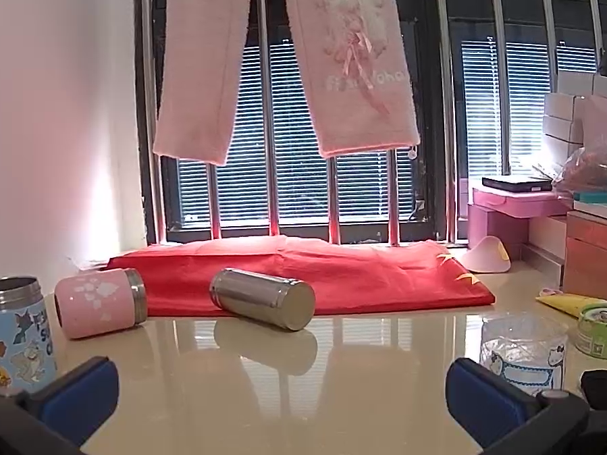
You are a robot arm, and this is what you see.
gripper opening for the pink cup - 8.5 cm.
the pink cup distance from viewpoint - 61.6 cm.
